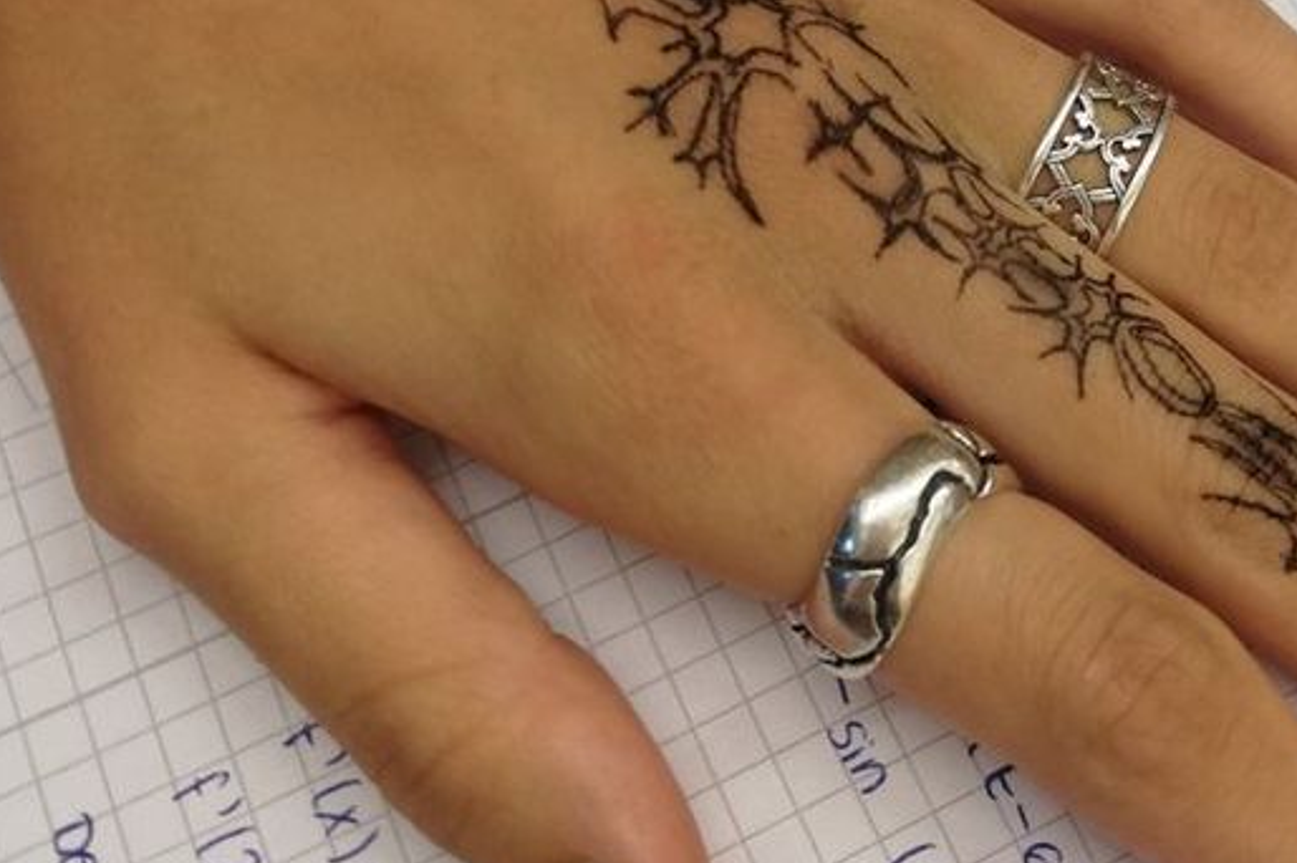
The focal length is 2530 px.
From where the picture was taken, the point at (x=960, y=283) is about 22.9 cm away.
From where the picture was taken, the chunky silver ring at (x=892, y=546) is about 21.9 cm away.
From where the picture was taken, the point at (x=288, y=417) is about 22.2 cm away.
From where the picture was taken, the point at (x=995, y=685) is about 21.6 cm away.
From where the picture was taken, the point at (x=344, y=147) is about 22.9 cm away.
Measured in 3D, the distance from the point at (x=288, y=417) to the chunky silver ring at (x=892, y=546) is 5.4 cm.
